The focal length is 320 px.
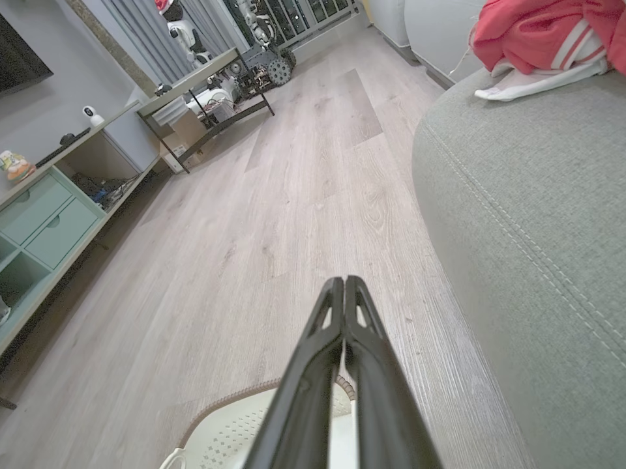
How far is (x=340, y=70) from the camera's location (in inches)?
95.52

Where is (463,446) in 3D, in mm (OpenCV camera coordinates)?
(215, 304, 445)

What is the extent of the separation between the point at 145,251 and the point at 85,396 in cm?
75.0

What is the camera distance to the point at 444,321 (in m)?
0.594

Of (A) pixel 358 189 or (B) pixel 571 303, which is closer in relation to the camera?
(B) pixel 571 303

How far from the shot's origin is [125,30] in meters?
3.013

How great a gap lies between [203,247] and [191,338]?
1.551 ft

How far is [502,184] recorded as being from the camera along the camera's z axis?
270mm

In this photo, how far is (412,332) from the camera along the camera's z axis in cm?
61.2

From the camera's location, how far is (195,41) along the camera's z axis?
303.1 centimetres

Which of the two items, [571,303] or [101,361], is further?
[101,361]

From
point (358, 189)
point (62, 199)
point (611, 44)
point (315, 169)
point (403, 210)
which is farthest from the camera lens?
point (62, 199)

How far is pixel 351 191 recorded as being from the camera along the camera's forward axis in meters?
1.096

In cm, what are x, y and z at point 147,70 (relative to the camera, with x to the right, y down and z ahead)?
(-141.6, -141.3, 289.6)

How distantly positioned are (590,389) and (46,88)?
3009 mm

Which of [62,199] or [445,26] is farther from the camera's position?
[62,199]

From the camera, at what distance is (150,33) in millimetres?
3121

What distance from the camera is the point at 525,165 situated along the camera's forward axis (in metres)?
0.263

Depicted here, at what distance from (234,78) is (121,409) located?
125.57 inches

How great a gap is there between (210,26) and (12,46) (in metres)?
1.708

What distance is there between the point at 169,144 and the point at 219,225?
116.1cm

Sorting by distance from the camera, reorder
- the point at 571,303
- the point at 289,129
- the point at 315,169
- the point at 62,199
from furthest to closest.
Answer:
the point at 289,129 → the point at 62,199 → the point at 315,169 → the point at 571,303

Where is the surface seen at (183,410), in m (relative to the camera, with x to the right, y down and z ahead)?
(-0.297, 0.407, 0.777)
